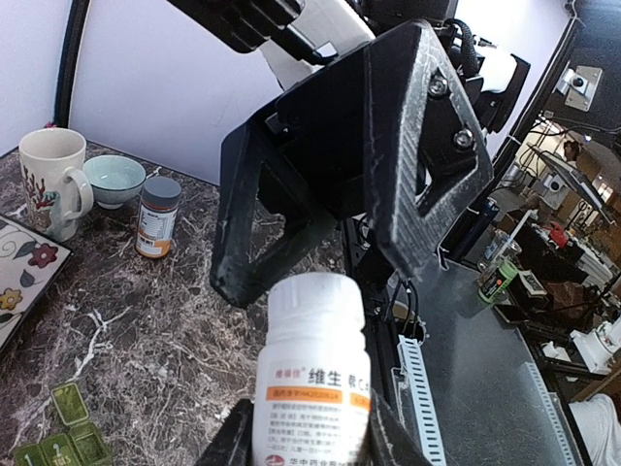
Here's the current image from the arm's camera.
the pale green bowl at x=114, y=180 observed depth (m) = 0.50
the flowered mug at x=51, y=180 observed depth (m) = 0.32
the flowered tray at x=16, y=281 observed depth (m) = 0.30
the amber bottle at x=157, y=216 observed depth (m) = 0.40
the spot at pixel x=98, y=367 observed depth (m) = 0.29
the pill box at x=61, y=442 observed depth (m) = 0.19
